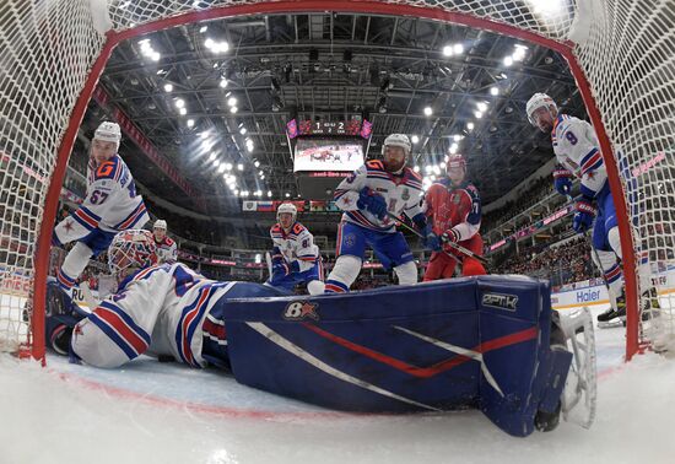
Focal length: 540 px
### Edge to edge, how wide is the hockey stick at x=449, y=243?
7.7 centimetres

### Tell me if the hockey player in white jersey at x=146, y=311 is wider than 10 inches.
Yes

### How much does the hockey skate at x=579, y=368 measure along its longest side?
34.8 centimetres

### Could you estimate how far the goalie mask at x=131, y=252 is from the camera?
262.1 centimetres

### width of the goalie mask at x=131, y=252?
25.5 centimetres

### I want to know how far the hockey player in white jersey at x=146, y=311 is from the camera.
232.2 centimetres

